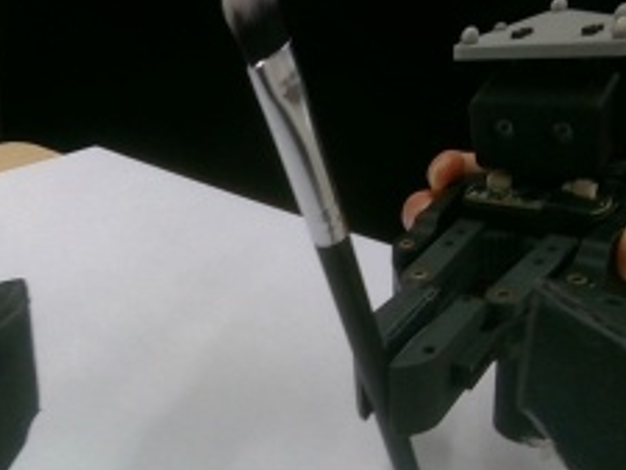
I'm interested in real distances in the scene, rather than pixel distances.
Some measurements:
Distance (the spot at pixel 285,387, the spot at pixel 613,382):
25.8 centimeters
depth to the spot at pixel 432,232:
22.2 centimeters
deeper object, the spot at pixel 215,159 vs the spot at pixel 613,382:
the spot at pixel 215,159
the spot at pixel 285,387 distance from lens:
32.4 centimeters
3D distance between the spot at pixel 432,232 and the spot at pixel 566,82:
6.3 centimeters
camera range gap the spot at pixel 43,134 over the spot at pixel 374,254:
83.7 centimeters
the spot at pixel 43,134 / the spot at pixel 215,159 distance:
47.5 centimeters
